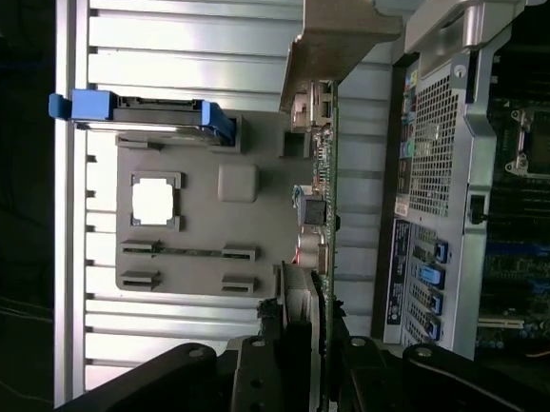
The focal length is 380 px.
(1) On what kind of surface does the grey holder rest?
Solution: A ribbed, silver metallic surface
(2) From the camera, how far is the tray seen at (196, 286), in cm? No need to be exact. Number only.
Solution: 43
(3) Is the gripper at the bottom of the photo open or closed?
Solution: Closed on a green circuit board
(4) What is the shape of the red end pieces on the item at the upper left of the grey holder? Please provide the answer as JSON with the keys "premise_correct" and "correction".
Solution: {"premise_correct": false, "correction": "The end pieces on that item are blue, not red."}
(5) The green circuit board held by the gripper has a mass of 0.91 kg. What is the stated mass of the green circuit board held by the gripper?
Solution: The stated mass of the green circuit board is 0.91 kg.
